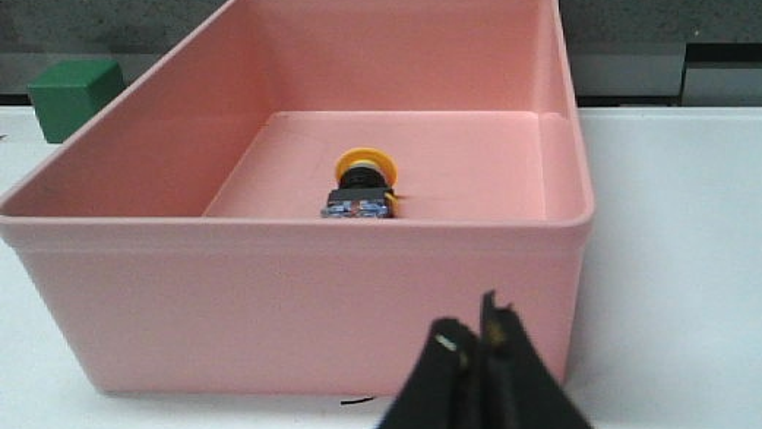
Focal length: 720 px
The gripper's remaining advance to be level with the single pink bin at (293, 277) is 0.158 m.
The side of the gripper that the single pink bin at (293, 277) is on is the left.
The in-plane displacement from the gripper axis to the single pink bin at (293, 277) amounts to 0.072 m left and 0.070 m down.
